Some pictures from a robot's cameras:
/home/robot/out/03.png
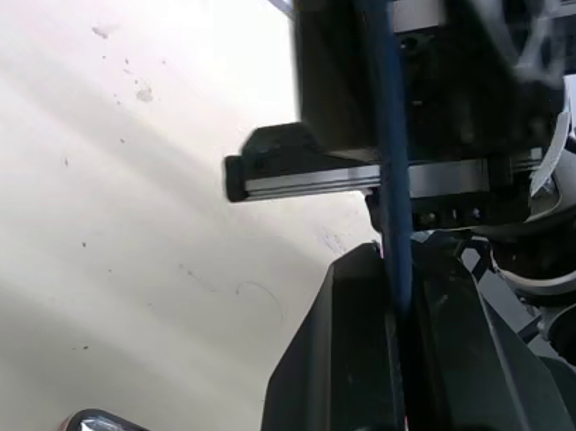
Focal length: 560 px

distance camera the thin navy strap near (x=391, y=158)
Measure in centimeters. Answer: Its depth is about 7.0 cm.
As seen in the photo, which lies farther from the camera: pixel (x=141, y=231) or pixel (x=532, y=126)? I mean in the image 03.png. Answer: I'd go with pixel (x=141, y=231).
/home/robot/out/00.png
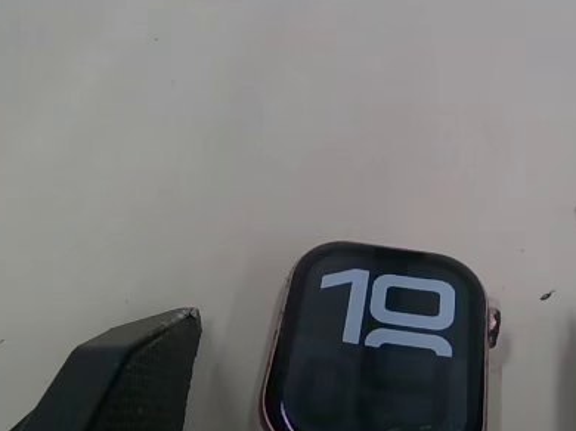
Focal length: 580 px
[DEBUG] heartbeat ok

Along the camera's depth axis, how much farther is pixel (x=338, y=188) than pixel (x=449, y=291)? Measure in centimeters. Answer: That's about 2.3 cm.
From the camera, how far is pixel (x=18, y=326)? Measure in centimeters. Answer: The camera is 10.8 cm from pixel (x=18, y=326).
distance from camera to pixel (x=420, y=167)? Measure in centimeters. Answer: Pixel (x=420, y=167) sits about 12.8 cm away.
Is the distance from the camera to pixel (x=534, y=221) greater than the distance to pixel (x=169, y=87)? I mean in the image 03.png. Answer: no
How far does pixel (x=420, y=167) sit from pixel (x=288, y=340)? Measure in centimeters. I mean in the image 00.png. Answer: Estimated: 5.4 cm.
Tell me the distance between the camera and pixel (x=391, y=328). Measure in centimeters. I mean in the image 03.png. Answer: It's 6.8 cm away.
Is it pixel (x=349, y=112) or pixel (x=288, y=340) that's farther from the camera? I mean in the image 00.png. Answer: Looks like pixel (x=349, y=112).
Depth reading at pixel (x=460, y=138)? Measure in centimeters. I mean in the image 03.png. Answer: Pixel (x=460, y=138) sits about 10.5 cm away.
